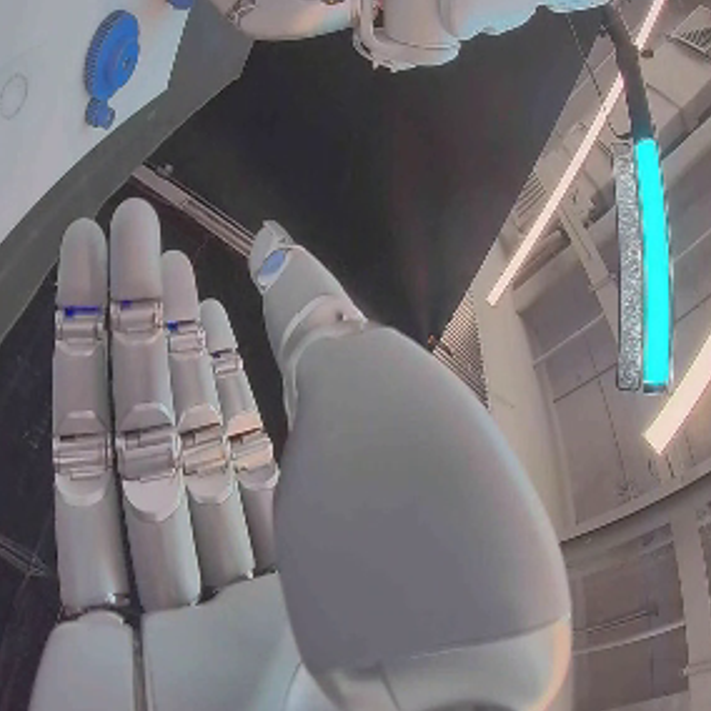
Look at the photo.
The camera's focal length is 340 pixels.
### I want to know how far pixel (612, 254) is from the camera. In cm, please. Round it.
Depth: 249 cm.

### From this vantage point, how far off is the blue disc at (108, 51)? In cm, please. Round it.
Roughly 17 cm from the viewpoint.

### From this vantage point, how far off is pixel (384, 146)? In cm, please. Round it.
112 cm or so.

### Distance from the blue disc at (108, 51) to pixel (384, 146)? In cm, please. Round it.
Approximately 107 cm.

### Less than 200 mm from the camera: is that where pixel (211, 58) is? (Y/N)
N.

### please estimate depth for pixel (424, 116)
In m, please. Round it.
I'd estimate 1.09 m.

